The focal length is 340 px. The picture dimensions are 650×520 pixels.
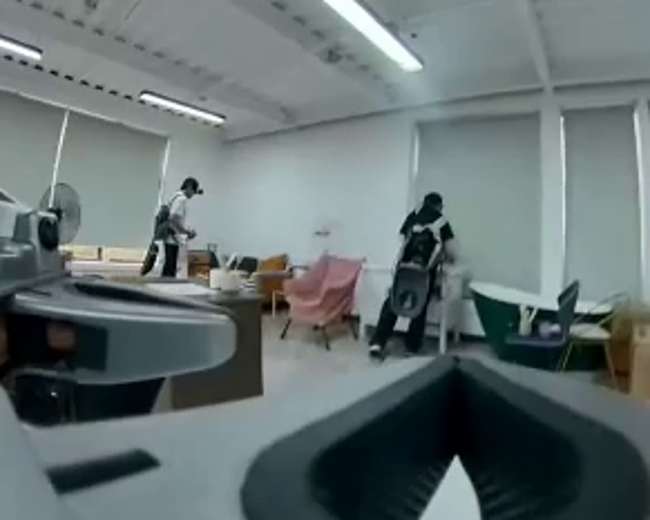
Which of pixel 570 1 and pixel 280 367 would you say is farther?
pixel 280 367

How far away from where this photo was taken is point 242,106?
4.196 m

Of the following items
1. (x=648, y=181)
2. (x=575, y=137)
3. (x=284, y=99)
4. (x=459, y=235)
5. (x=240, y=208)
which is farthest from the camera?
(x=240, y=208)

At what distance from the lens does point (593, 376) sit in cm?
197.6

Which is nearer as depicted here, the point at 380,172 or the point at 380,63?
the point at 380,63

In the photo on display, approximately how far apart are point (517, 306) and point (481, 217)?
128.3 centimetres

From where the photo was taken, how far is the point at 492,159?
304.5 centimetres

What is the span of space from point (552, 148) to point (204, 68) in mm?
3870

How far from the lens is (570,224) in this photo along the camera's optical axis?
2585mm

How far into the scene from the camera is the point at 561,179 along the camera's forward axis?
2.560 m

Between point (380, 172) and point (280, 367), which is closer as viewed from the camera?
point (280, 367)

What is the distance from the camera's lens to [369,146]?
3927 mm

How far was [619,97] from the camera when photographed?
2.051m

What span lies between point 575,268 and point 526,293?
22.15 inches

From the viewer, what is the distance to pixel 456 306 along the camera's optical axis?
10.411ft

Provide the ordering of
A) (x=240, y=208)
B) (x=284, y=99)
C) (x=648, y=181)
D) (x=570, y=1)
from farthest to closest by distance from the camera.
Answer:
(x=240, y=208)
(x=284, y=99)
(x=648, y=181)
(x=570, y=1)

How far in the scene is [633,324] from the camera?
1689mm

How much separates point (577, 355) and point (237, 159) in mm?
5392

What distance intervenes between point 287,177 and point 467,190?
2599 millimetres

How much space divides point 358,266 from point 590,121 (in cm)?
281.2

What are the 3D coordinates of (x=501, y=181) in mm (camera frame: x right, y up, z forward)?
(1740, 772, 3001)

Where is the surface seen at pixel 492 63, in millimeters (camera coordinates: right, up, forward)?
(1471, 1877, 2552)

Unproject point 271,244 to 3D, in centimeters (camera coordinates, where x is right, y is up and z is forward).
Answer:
(-75.7, 21.4, 505.3)
